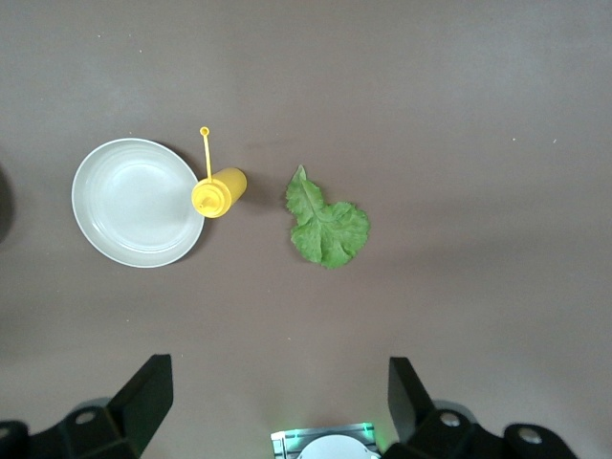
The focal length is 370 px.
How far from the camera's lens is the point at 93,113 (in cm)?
53.9

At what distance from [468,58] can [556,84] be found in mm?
139

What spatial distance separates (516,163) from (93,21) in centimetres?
65.0

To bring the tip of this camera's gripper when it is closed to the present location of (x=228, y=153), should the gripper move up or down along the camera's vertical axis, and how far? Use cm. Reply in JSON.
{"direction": "up", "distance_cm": 17.7}

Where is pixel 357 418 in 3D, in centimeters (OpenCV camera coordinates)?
(9.2, 35.2, 69.1)

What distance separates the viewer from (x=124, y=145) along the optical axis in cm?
53.6

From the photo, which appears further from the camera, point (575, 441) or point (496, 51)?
point (575, 441)

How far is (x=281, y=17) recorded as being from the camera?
50.9 centimetres

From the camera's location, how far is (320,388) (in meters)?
0.67

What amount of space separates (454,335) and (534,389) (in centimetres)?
20.0

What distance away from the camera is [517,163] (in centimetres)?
56.9

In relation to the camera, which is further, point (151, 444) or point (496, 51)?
point (151, 444)

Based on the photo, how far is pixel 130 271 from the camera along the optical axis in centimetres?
60.5

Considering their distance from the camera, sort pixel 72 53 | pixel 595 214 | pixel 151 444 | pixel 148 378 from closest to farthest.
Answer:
pixel 148 378
pixel 72 53
pixel 595 214
pixel 151 444

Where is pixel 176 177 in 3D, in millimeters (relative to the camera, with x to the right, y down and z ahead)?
(-199, -81, 558)

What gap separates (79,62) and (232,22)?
0.740 ft

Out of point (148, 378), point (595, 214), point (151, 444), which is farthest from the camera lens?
point (151, 444)

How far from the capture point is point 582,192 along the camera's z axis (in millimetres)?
582

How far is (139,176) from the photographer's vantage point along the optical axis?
559 mm

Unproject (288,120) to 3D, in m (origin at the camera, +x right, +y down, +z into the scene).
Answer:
(-0.029, -0.164, 0.546)

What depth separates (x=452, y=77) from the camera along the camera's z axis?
0.53 m

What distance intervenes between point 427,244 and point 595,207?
273mm

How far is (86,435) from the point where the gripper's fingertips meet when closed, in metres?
0.08

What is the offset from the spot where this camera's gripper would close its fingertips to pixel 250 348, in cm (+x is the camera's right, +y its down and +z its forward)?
(-9.1, 14.6, 48.3)

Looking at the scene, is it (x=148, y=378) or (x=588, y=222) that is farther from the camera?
(x=588, y=222)

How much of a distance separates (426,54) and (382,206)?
0.23m

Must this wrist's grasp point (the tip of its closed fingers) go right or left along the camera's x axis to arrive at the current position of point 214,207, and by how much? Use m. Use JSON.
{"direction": "left", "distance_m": 0.097}
